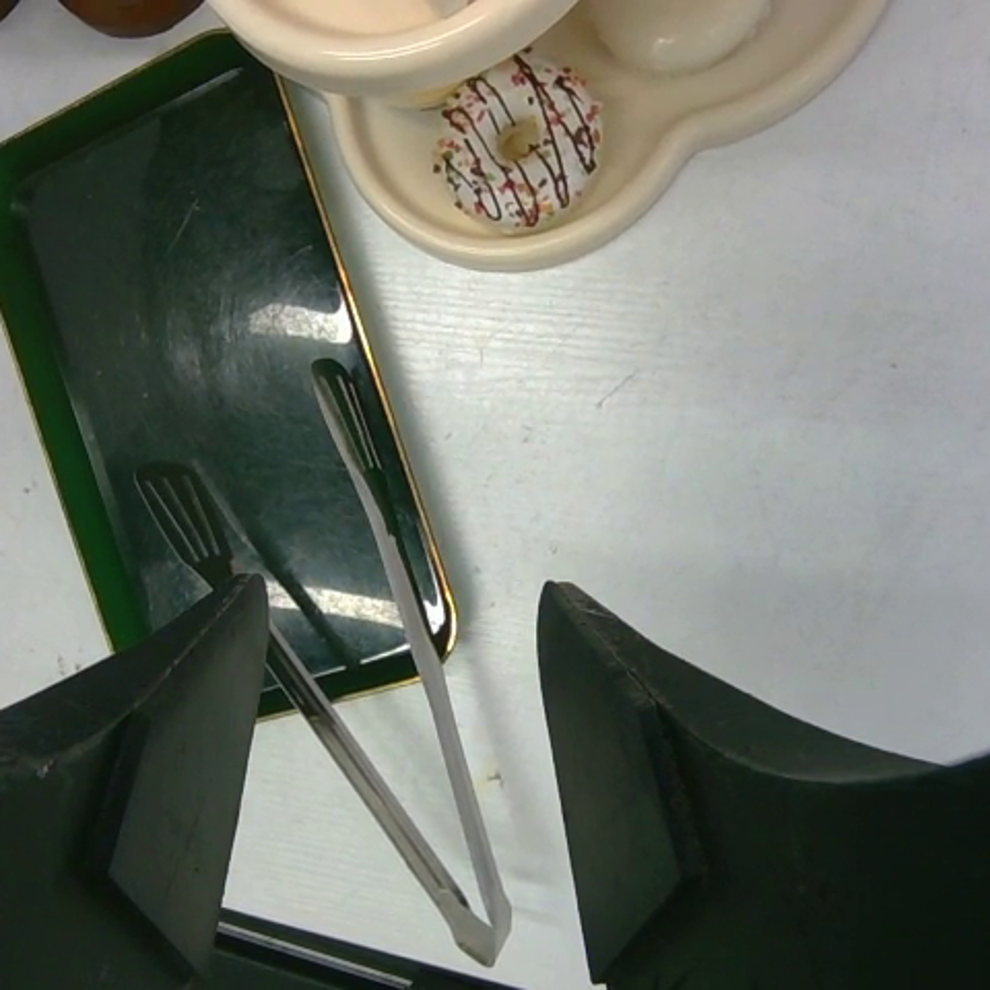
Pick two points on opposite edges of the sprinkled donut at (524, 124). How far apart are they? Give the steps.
Real span ≈ 6.8 cm
Edge pixels: (457, 205), (581, 81)
Span in the image = √((581 - 457)² + (205 - 81)²) = 175 px
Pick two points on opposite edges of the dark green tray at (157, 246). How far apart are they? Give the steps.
Real span ≈ 28.1 cm
Edge pixels: (103, 88), (285, 634)
Span in the image = √((285 - 103)² + (634 - 88)²) = 576 px
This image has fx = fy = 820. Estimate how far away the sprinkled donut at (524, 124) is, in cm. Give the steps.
Distance = focal length · real span / span in the image = 820 · 6.8 / 175 = 31.9 cm
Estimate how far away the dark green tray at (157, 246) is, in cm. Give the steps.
Distance = focal length · real span / span in the image = 820 · 28.1 / 576 = 40.0 cm
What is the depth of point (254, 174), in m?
0.39
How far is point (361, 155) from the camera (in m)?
0.36
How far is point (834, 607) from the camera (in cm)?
34.4
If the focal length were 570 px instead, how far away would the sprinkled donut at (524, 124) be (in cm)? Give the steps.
Distance = focal length · real span / span in the image = 570 · 6.8 / 175 = 22.1 cm
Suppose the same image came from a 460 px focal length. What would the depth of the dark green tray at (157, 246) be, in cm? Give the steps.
Distance = focal length · real span / span in the image = 460 · 28.1 / 576 = 22.4 cm
